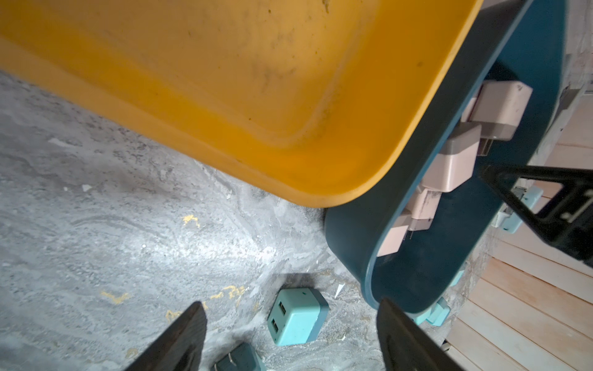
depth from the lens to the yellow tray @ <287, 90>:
13.5 cm
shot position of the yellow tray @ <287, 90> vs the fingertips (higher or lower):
higher
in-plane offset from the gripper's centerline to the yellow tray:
left 0.3 cm, up 8.1 cm
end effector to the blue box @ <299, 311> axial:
5.4 cm
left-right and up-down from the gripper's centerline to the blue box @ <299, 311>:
right 0.7 cm, down 8.1 cm
